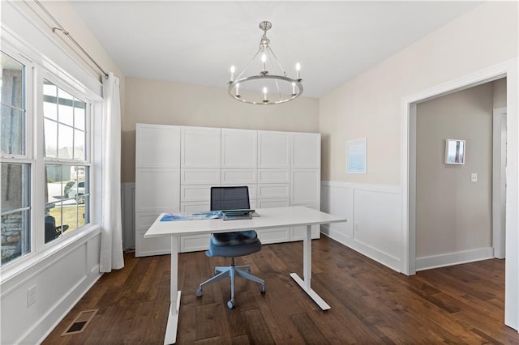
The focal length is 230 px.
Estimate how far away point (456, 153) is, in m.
2.969
